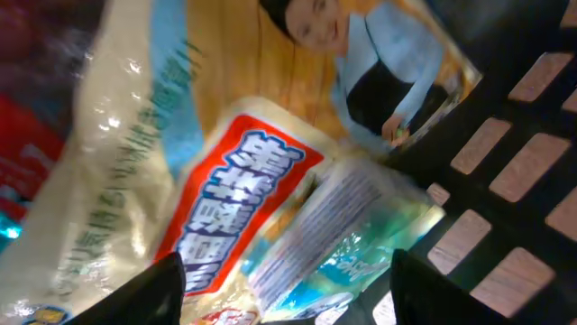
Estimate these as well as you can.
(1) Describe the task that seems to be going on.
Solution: A gripper seems to be reaching in to pick up or place a shiny packet.
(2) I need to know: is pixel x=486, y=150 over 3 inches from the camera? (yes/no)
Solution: yes
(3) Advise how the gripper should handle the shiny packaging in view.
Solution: Pinch it gently by an edge so the thin wrapping isn't torn or its contents crushed.
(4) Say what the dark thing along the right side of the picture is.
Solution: A black surface with rectangular openings
